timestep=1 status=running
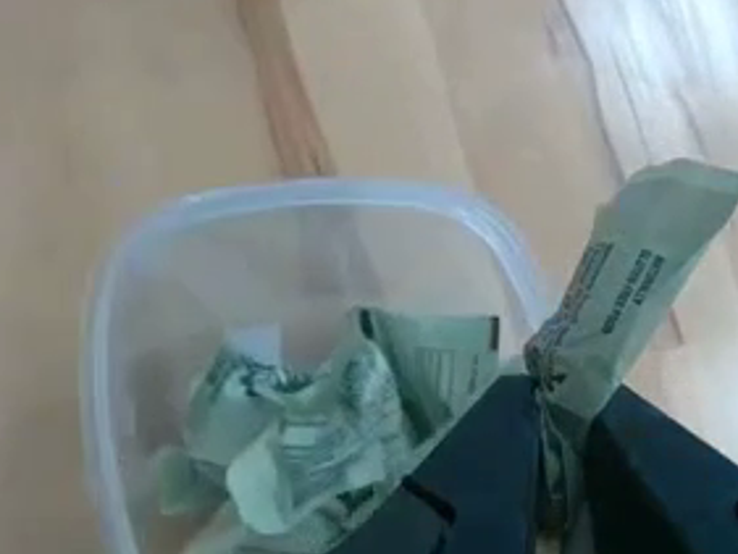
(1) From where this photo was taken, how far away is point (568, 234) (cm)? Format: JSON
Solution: {"value_cm": 24.3}
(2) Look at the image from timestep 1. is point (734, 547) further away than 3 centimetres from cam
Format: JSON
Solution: {"value": true}
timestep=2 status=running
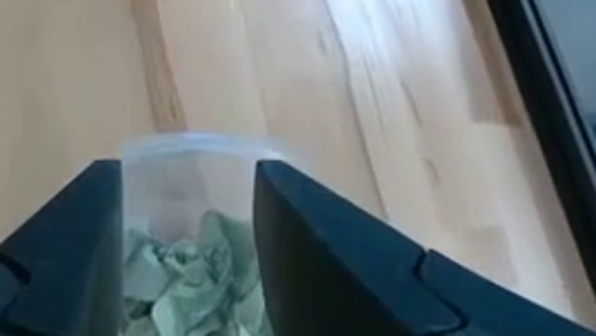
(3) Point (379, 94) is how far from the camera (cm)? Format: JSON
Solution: {"value_cm": 36.2}
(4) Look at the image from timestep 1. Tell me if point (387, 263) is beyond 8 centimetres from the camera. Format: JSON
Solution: {"value": true}
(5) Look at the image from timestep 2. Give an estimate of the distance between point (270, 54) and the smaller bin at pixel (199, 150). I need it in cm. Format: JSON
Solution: {"value_cm": 11.4}
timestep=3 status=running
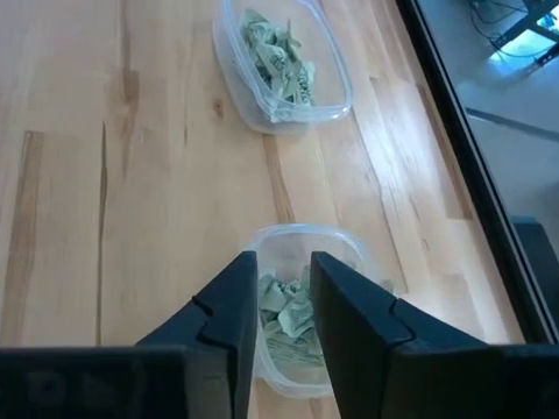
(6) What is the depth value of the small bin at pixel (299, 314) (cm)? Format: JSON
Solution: {"value_cm": 19.9}
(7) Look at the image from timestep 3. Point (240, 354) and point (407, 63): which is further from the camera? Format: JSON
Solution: {"value": "point (407, 63)"}
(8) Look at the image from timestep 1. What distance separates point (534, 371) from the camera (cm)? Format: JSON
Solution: {"value_cm": 10.1}
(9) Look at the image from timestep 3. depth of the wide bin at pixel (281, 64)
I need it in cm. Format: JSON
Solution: {"value_cm": 29.7}
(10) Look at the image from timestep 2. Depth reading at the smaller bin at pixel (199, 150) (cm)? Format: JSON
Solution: {"value_cm": 22.3}
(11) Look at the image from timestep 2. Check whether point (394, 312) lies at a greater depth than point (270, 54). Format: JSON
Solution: {"value": false}
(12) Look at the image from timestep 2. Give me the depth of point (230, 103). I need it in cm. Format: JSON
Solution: {"value_cm": 30.2}
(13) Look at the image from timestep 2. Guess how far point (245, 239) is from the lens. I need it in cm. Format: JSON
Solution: {"value_cm": 23.1}
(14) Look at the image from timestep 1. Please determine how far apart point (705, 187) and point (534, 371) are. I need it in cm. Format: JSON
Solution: {"value_cm": 2.9}
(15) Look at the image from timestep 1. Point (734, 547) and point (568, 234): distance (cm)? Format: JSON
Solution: {"value_cm": 18.8}
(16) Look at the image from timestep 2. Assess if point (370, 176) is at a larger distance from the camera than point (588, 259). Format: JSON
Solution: {"value": false}
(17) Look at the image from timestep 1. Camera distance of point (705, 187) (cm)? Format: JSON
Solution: {"value_cm": 9.0}
